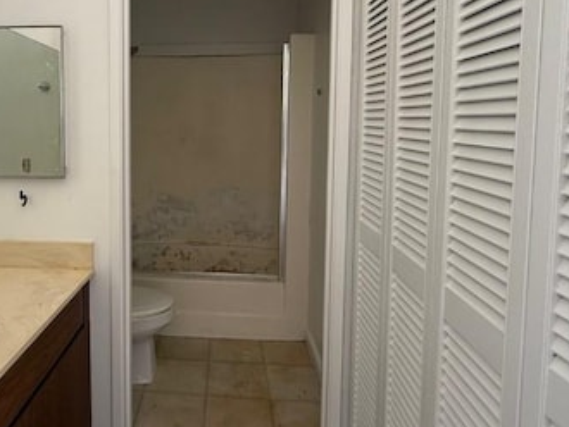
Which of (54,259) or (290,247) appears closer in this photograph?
(54,259)

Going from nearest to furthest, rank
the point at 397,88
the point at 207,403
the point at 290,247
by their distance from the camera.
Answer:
1. the point at 397,88
2. the point at 207,403
3. the point at 290,247

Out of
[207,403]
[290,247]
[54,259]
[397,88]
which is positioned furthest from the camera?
[290,247]

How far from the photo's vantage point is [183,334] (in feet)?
9.52

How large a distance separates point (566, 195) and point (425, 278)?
472mm

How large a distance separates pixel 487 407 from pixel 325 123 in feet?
5.81

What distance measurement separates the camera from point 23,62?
1387 millimetres

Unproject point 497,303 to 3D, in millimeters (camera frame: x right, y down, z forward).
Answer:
(346, 145, 902)

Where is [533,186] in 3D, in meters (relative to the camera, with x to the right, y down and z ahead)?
(0.36, -0.05, 0.77)

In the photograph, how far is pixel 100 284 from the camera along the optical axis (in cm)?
161

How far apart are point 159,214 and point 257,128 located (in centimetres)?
95

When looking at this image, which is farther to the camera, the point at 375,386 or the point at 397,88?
the point at 375,386

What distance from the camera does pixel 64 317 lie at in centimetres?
136

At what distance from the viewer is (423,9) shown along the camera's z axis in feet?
3.65

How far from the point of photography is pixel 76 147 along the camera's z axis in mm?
1495

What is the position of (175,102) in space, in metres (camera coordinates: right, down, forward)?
(-0.78, -0.79, 3.03)

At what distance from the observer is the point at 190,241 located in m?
3.23

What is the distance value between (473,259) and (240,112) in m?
2.36

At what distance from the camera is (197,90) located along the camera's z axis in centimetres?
304

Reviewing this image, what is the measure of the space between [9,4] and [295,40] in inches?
66.6

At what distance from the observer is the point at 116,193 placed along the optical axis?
1.54m

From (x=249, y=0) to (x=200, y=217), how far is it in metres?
1.56

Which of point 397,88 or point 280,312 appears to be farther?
point 280,312
